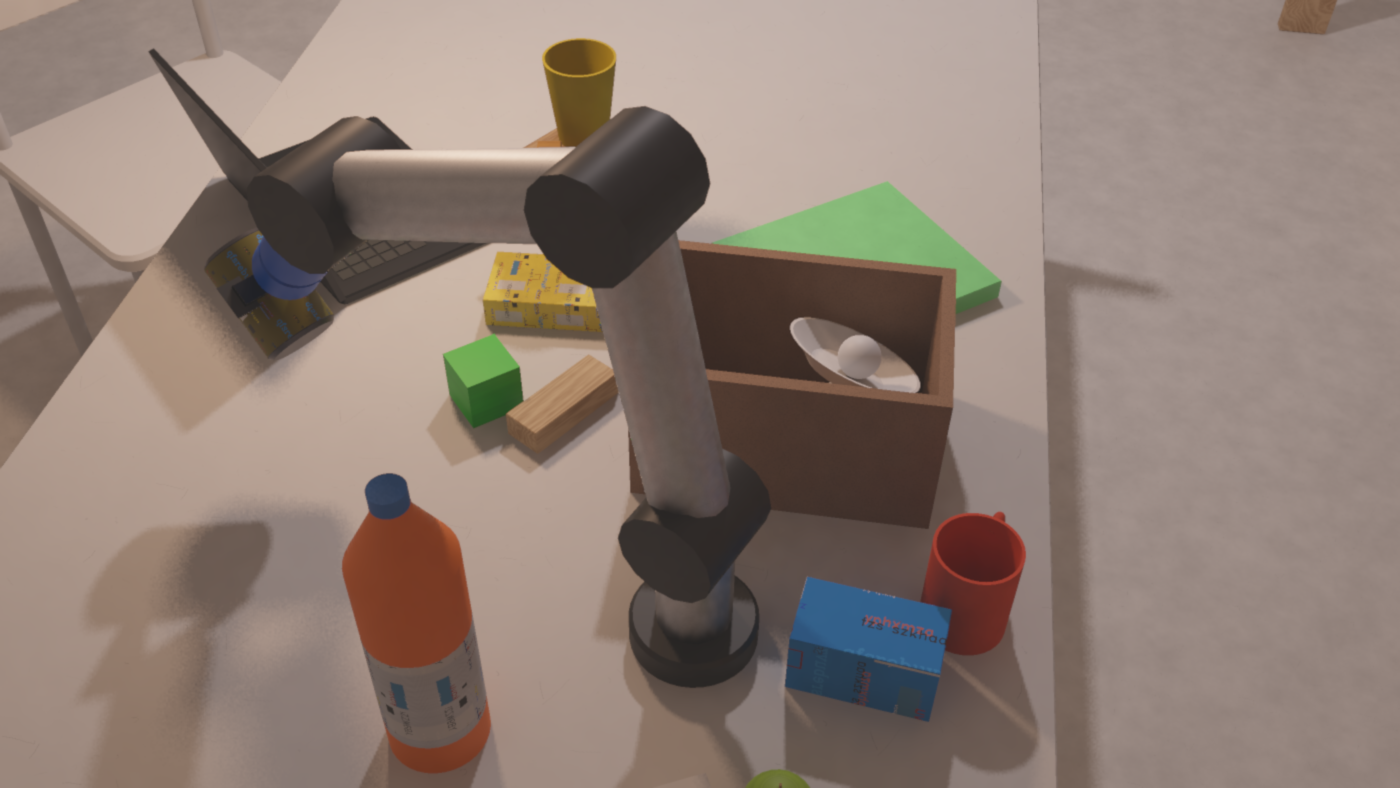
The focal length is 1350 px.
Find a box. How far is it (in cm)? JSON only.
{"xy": [867, 648], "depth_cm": 114.8}
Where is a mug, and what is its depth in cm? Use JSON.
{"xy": [979, 560], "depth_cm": 125.5}
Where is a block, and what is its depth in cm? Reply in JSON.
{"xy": [562, 403], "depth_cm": 141.4}
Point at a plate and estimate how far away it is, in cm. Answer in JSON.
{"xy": [825, 357], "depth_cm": 135.0}
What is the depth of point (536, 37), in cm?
200.6
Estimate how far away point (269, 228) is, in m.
1.08
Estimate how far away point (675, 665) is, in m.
1.18
